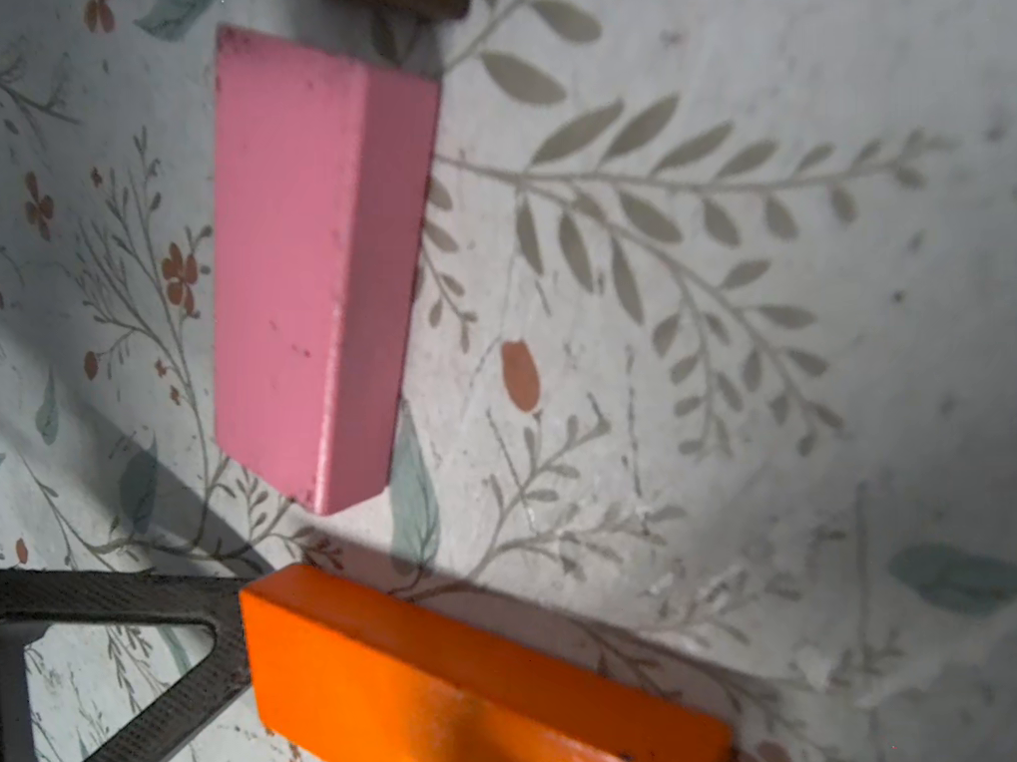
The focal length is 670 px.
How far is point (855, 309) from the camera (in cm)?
7.0
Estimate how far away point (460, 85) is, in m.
0.089
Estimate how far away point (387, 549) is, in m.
0.121
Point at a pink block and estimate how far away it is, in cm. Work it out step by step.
Pixel: (326, 126)
Edge pixels: (275, 488), (330, 55)
Size in pixels = √((330 − 275)² + (488 − 55)²) = 436 px
Physical size ≈ 5.9 cm
Depth = focal length × physical size / size in pixels = 670 × 5.9 / 436 = 9.1 cm
